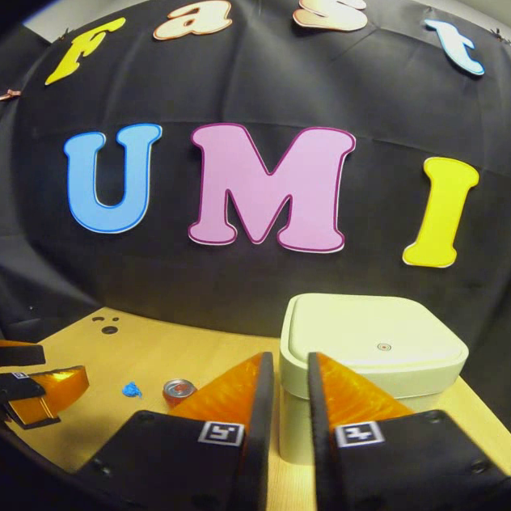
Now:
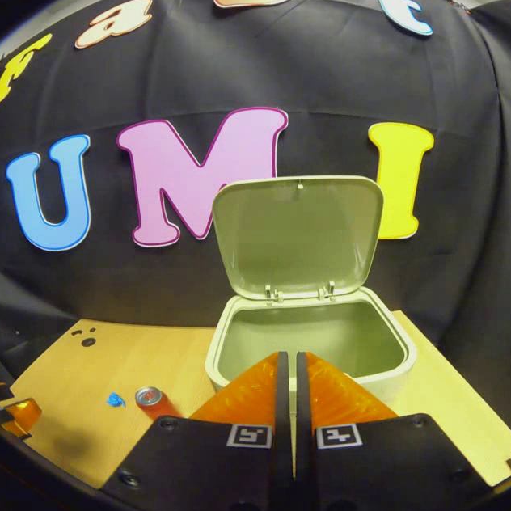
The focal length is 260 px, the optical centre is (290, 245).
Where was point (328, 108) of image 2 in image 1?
[391, 138]
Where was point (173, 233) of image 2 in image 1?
[230, 234]
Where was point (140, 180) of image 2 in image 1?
[207, 178]
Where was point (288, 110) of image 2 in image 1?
[356, 135]
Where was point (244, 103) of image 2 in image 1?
[317, 122]
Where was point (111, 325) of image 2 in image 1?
[137, 318]
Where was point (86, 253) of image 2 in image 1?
[132, 240]
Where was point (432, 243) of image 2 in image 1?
[466, 276]
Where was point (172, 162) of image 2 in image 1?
[243, 166]
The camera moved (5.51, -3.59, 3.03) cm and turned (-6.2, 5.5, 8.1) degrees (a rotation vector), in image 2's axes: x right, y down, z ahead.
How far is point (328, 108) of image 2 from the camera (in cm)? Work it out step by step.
Same point in image 1: (391, 138)
Lens distortion: too large to triangulate
Depth by eye ≈ 44.2 cm
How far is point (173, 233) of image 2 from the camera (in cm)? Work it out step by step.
Same point in image 1: (230, 234)
Lens distortion: too large to triangulate
Depth by eye ≈ 51.9 cm
